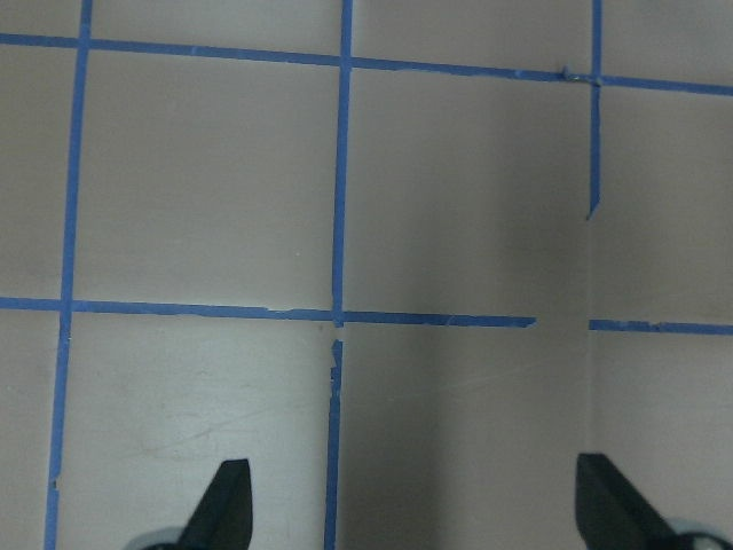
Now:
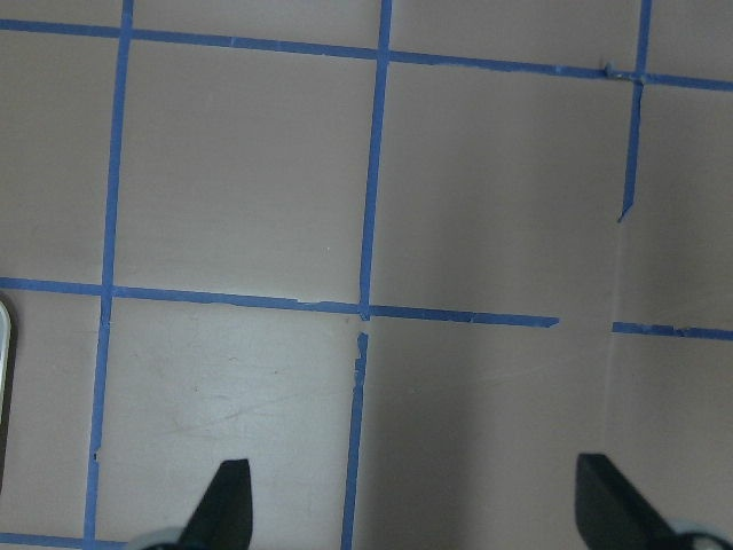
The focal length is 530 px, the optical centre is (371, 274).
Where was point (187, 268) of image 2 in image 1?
[151, 280]
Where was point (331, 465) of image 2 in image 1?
[308, 481]
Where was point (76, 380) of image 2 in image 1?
[32, 403]
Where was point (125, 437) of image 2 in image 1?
[86, 462]
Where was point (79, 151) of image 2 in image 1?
[37, 163]
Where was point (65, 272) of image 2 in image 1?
[22, 288]
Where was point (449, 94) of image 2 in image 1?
[414, 98]
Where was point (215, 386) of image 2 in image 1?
[183, 403]
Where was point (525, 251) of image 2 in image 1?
[497, 251]
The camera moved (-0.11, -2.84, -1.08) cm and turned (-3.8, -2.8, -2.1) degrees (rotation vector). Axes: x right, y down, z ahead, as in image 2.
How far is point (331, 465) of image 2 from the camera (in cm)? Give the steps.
Match in image 1: (308, 481)
Lens distortion: small
Corrected for the turn = (308, 481) rotated by (3.8, 2.8, 2.1) degrees = (329, 439)
Shift in y = 439 − 465 = -26 px
Pixels from centre = 439 − 274 = 165 px
Depth = (focal length × move down − pixels from centre × move ahead) / shift = (530 × (-2.84) − 165 × (-1.08)) / (-26) = (-1505.2 − (-178.2)) / (-26) = -1327 / (-26) = 51.0 cm
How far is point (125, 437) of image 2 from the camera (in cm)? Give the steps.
Match in image 1: (86, 462)
Lens distortion: small
Corrected for the turn = (86, 462) rotated by (3.8, 2.8, 2.1) degrees = (118, 410)
Shift in y = 410 − 437 = -27 px
Pixels from centre = 410 − 274 = 136 px
Depth = (focal length × move down − pixels from centre × move ahead) / shift = (530 × (-2.84) − 136 × (-1.08)) / (-27) = (-1505.2 − (-146.88)) / (-27) = -1358.32 / (-27) = 50.3 cm
